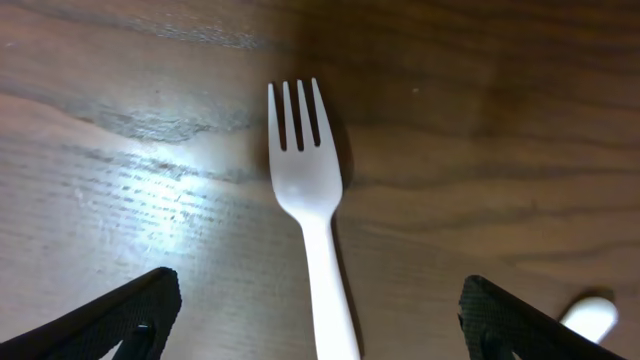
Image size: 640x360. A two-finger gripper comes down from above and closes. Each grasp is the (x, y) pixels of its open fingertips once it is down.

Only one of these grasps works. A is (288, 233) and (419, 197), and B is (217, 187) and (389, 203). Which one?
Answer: B

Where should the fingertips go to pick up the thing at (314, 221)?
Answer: [[248, 184], [366, 171]]

